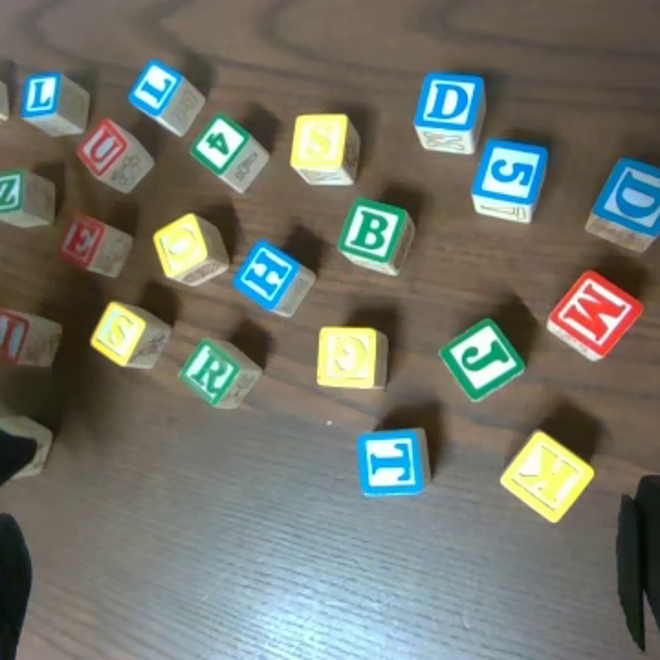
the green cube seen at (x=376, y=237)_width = 3.6 centimetres
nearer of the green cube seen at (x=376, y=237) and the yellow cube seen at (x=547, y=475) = The yellow cube
